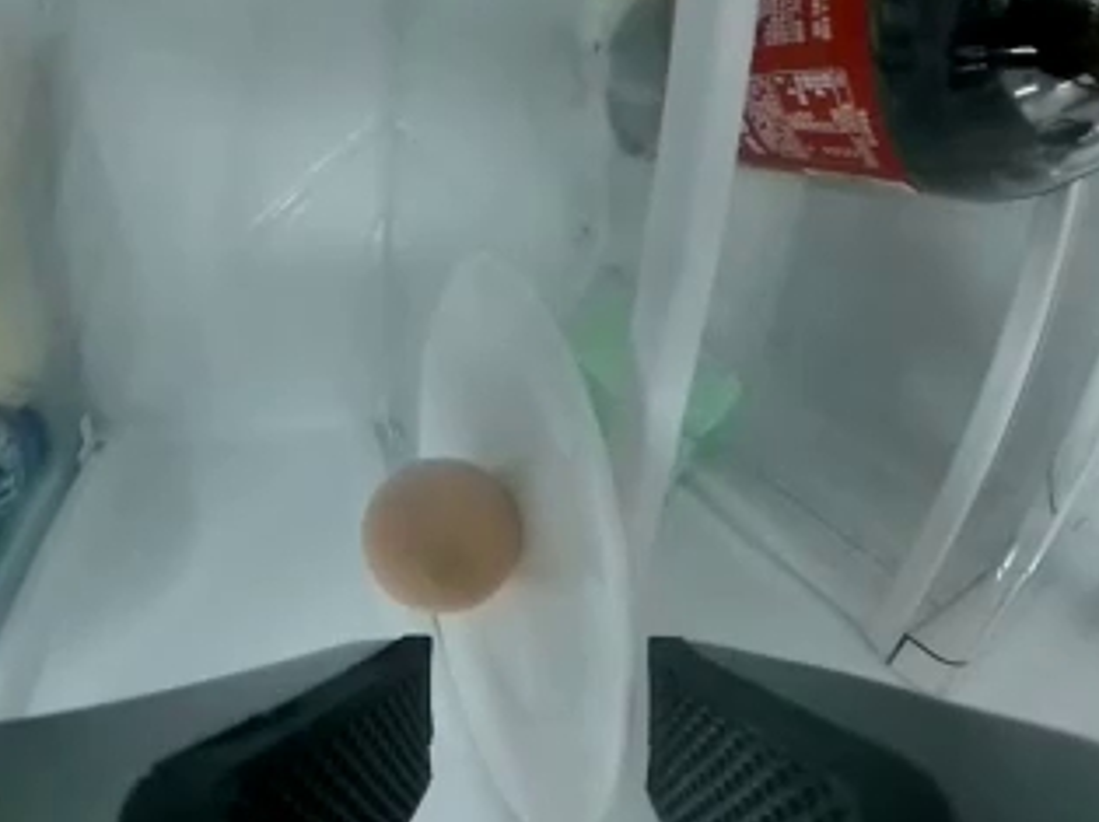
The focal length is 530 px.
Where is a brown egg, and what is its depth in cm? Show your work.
Pixel: (446, 536)
Edge pixels: (442, 459), (442, 613)
Size in pixels = 613 − 459 = 154 px
True size ≈ 3.9 cm
Distance from the camera = focal length × true size / size in pixels = 530 × 3.9 / 154 = 13.4 cm
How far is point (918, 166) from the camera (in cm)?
12.1
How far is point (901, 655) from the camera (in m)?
0.19
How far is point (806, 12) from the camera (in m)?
0.12
